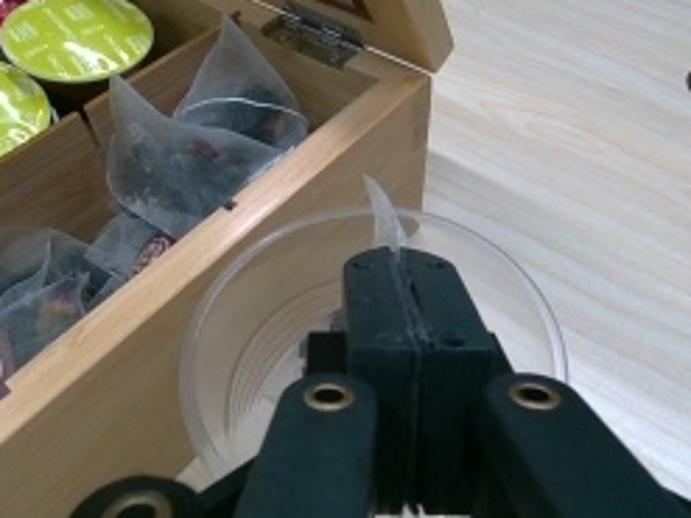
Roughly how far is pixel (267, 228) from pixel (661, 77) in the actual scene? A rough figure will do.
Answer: Approximately 25 centimeters.
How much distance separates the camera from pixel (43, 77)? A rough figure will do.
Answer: Approximately 21 centimeters.
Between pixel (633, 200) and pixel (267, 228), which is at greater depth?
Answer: Pixel (633, 200).
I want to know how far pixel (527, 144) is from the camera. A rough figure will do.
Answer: Approximately 29 centimeters.
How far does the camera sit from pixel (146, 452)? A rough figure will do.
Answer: Approximately 17 centimeters.
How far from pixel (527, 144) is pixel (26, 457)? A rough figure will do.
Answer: Approximately 24 centimeters.
